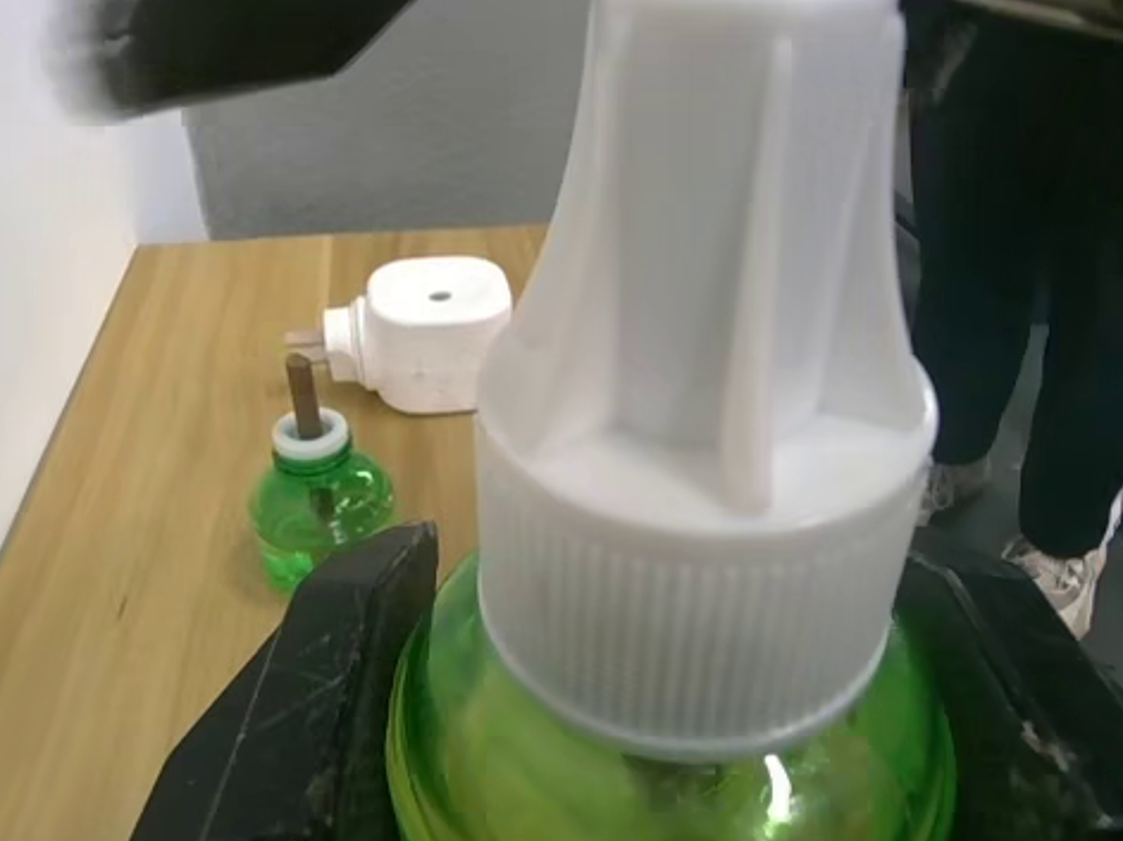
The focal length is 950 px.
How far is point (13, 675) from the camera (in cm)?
25.5
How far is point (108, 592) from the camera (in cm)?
28.2
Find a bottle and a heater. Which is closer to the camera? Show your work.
Bottle: pixel (668, 780), depth ≈ 6.0 cm
Heater: pixel (416, 332), depth ≈ 35.0 cm
Depths: 6.0 < 35.0
Closer to the camera: bottle
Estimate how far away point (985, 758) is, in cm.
6.5
